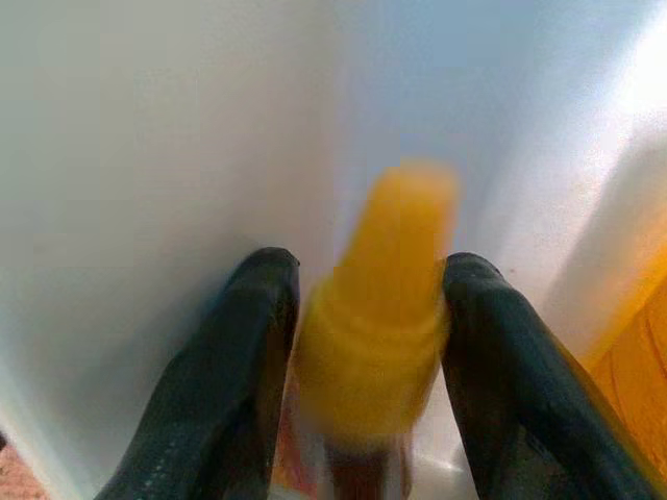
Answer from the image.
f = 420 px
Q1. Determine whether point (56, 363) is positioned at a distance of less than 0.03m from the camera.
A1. Nope

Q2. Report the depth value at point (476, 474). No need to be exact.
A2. 0.07m

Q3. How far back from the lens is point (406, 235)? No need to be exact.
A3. 0.07m

